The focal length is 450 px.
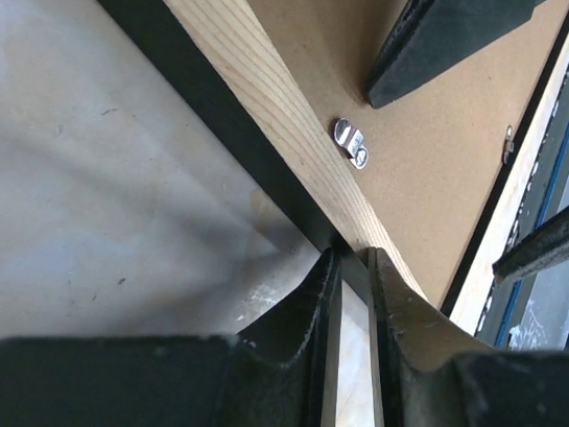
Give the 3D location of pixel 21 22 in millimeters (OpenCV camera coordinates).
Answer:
(-45, -33, 84)

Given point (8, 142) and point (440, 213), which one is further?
point (440, 213)

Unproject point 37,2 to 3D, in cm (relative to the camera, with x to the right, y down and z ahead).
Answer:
(-4.3, -3.7, 8.5)

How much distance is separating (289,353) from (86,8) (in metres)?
0.074

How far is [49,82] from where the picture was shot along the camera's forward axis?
0.090 meters

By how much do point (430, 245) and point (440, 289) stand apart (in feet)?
0.114

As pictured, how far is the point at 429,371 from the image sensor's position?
41mm

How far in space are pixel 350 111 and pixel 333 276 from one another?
52 millimetres

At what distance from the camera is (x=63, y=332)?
0.103 m

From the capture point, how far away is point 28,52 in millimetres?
86

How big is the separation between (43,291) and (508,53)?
240 millimetres

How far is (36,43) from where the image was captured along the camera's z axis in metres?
0.086

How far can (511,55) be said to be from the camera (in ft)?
0.770

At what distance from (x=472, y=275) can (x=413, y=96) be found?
0.427ft

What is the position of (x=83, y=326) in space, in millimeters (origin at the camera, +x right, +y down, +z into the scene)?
(-43, 24, 106)

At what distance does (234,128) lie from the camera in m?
0.110

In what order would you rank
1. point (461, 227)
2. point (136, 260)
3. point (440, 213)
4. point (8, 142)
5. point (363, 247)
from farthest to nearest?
point (461, 227) > point (440, 213) > point (363, 247) > point (136, 260) > point (8, 142)

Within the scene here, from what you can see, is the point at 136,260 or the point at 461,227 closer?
the point at 136,260

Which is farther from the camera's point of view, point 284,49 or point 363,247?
point 363,247

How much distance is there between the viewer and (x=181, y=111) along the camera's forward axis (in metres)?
0.110

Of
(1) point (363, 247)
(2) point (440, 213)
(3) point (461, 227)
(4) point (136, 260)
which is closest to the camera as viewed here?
(4) point (136, 260)

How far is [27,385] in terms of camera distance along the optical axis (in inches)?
1.37

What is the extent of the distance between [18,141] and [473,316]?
273 mm
